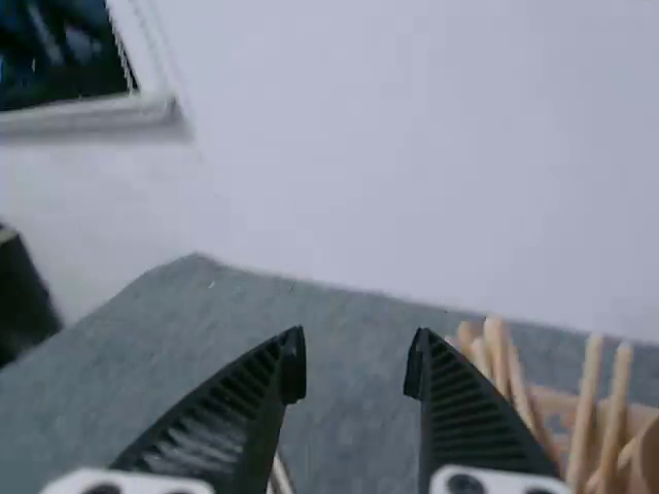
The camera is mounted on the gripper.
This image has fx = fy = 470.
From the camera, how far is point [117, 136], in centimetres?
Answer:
62
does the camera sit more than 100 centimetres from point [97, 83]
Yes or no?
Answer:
No.
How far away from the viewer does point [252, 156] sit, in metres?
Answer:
0.53
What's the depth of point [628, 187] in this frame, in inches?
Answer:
14
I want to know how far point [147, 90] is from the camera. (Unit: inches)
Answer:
22
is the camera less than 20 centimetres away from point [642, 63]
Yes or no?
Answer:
No.
